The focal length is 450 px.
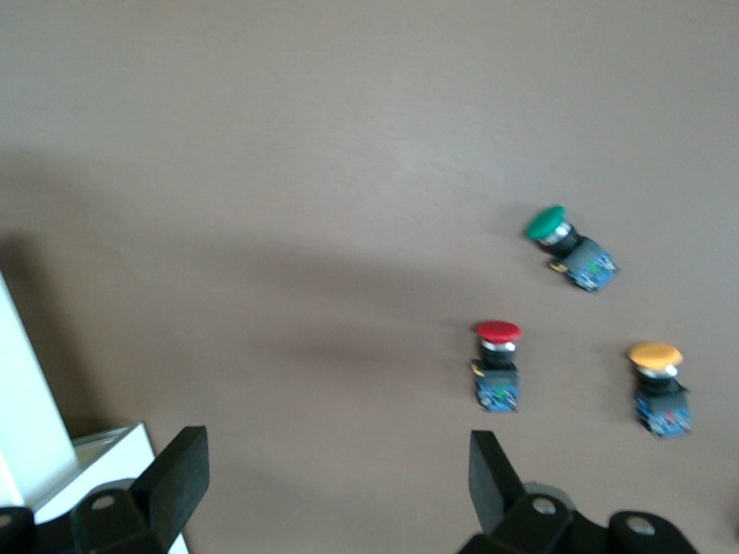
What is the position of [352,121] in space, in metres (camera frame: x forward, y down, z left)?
(0.394, -0.139, 0.017)

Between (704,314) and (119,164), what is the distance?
21.93 inches

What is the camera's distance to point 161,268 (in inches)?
16.53

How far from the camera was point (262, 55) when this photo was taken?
388mm

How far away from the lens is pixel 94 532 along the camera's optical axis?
97 mm

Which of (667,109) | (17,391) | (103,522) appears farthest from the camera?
(667,109)

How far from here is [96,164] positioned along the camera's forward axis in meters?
0.41

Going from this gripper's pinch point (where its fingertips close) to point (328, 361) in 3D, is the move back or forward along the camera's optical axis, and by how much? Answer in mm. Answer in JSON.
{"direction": "forward", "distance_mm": 264}

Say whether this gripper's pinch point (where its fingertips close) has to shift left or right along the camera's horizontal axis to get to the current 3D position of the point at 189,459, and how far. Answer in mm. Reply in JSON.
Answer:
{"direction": "left", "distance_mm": 45}

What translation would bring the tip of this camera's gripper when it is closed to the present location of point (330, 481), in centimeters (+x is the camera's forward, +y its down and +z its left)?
(28.3, 14.5, 3.1)

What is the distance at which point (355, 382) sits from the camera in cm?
43.0

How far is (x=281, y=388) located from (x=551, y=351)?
0.26 m

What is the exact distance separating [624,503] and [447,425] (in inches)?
7.72

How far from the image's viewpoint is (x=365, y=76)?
0.39m

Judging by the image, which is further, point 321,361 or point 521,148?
point 321,361

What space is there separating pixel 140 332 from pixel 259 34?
0.30 m

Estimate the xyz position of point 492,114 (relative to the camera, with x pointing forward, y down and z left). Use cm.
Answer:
(38.9, -14.3, -10.5)

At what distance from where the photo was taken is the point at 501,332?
1.301 ft

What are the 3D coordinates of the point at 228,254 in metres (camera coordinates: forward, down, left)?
(0.415, -0.023, 0.134)

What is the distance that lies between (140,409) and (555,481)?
42.0 centimetres

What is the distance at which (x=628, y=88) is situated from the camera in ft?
1.25

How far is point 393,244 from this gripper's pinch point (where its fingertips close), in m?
0.26

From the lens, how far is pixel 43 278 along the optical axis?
0.42 meters

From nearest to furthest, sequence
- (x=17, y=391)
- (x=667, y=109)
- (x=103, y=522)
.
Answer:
(x=103, y=522)
(x=17, y=391)
(x=667, y=109)

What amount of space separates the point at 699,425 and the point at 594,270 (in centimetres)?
19.8

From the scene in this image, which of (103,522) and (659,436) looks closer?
(103,522)

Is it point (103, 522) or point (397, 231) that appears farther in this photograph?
point (397, 231)
